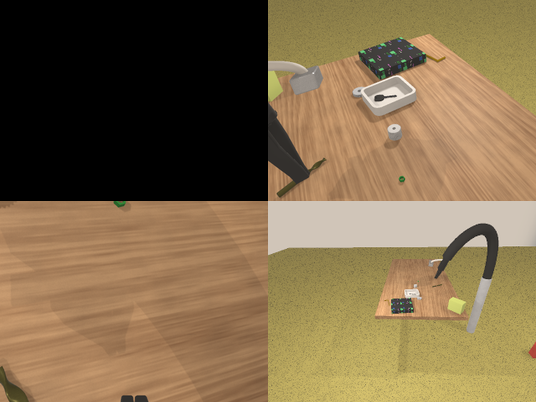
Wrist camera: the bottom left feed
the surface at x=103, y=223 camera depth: 198 millimetres
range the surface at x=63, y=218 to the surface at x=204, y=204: 137 millimetres
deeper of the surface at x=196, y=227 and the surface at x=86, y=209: the surface at x=196, y=227
